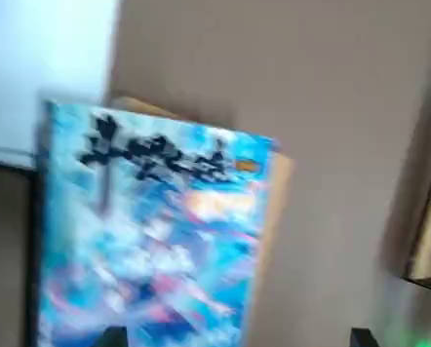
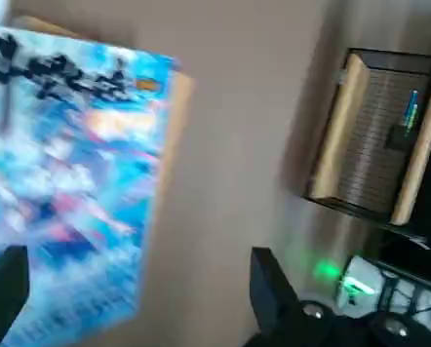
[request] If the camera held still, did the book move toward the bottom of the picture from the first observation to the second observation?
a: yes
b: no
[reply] b
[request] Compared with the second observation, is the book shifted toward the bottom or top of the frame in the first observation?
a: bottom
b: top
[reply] a
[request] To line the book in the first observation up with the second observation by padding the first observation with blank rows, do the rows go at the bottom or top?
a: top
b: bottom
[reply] b
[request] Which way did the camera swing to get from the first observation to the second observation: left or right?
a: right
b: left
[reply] a
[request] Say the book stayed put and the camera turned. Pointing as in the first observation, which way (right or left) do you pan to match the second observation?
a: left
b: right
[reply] b
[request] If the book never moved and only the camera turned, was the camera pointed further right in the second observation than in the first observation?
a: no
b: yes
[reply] b
